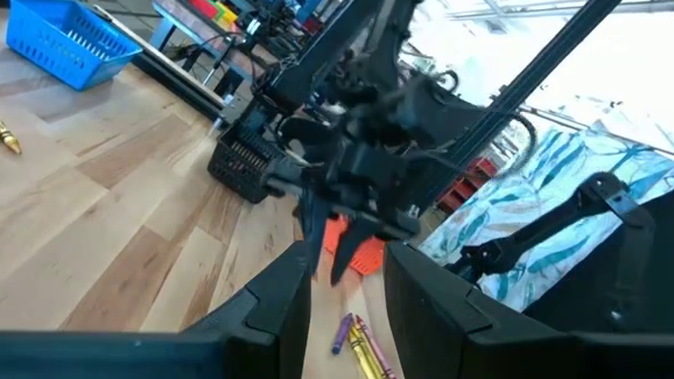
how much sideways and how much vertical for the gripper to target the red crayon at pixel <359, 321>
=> 43 mm to the right, then 267 mm down
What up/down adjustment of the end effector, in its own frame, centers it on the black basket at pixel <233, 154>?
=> 71 mm down
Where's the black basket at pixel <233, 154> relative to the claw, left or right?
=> Left
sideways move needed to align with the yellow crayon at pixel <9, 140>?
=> 278 mm to the left
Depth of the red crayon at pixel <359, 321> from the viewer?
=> 490 mm
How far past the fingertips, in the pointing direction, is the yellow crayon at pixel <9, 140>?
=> 223 mm
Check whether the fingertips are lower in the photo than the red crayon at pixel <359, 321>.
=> No
